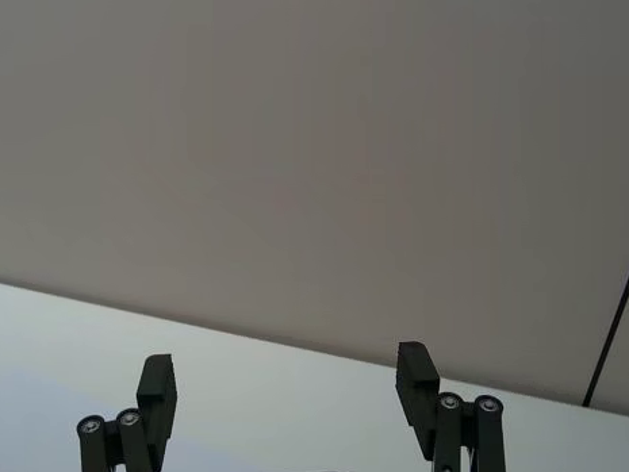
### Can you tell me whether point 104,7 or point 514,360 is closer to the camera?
Should be point 104,7.

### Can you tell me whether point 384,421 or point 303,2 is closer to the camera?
Should be point 303,2.

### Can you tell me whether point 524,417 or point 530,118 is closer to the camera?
Should be point 530,118.

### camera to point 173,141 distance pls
The camera is 40.9 cm from point 173,141.

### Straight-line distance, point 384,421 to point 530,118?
23.6 cm

